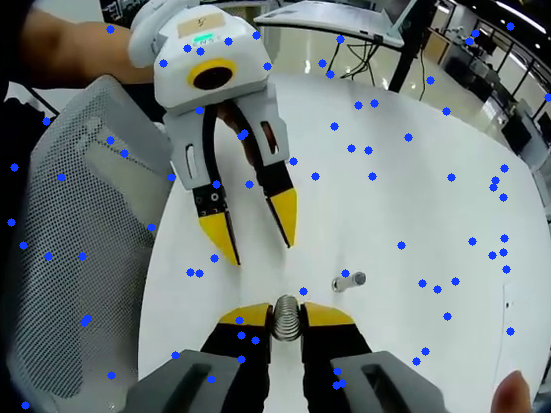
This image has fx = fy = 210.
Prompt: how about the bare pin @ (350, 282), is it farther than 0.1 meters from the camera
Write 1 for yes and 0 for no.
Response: 1

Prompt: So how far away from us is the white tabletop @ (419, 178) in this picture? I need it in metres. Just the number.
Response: 0.270

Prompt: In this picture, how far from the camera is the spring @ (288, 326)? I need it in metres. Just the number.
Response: 0.099

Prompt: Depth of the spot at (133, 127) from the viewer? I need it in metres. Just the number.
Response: 0.199

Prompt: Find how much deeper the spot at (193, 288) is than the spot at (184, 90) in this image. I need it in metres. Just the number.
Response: 0.101

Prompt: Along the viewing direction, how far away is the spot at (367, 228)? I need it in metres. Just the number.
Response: 0.232

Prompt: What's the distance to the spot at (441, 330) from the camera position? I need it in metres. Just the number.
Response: 0.166

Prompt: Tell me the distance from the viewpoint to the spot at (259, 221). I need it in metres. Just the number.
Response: 0.234

